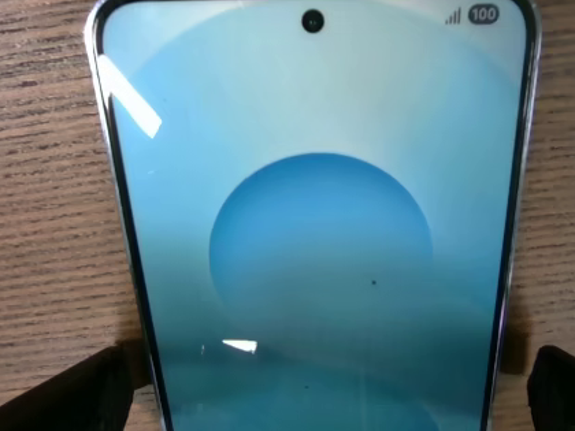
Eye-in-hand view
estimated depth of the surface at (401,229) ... 0.082 metres.
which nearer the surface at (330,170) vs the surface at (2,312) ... The surface at (330,170).
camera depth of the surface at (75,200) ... 0.091 metres.
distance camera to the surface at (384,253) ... 0.084 metres.
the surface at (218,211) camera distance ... 0.084 metres.
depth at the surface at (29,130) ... 0.087 metres.
